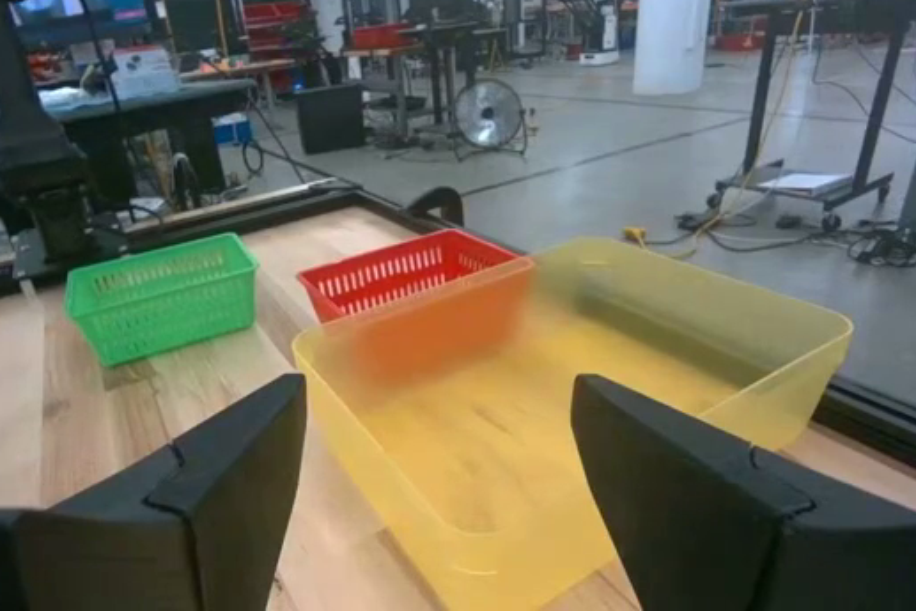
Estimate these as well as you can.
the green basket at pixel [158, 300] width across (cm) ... 14.1
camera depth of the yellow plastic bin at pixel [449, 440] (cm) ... 34.6
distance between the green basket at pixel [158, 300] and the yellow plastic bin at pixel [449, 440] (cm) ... 26.2
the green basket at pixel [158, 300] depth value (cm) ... 46.1
